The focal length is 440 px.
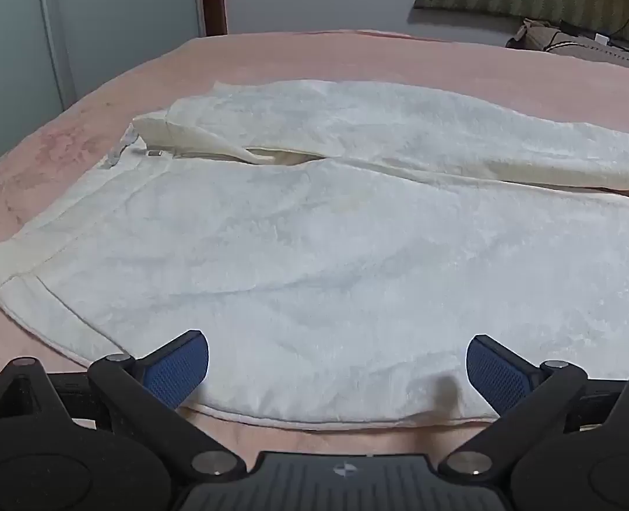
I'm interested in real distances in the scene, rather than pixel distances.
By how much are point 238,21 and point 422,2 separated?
2.352 ft

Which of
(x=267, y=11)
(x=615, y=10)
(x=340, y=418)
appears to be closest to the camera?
(x=340, y=418)

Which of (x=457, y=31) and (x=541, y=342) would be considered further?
(x=457, y=31)

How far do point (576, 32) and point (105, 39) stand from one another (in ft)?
4.706

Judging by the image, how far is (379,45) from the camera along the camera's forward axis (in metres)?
0.604

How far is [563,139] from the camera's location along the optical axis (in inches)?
13.30

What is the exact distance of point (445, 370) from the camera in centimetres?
18.5

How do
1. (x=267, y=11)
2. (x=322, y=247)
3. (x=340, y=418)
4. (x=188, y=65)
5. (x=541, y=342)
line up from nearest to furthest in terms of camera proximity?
1. (x=340, y=418)
2. (x=541, y=342)
3. (x=322, y=247)
4. (x=188, y=65)
5. (x=267, y=11)

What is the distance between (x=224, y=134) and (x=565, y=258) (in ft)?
0.899

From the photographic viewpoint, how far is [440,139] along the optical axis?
31.5 cm

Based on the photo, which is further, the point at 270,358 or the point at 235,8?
the point at 235,8

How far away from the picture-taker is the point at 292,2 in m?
1.421

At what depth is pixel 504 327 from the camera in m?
0.204

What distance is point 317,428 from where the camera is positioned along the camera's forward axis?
6.84 inches

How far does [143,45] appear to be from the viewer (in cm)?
116.0

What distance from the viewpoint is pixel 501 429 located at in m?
0.069

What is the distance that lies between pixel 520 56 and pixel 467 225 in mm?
509

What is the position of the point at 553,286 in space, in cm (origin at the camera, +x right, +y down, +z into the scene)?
(13.5, 1.9, 22.0)

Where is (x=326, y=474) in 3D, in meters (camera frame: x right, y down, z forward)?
(0.001, 0.033, 0.059)

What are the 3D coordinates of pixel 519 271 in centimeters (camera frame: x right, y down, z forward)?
(11.7, 1.0, 22.9)

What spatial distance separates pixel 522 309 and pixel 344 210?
124 mm

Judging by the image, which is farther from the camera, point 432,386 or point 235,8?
point 235,8

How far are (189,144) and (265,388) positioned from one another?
0.234 metres
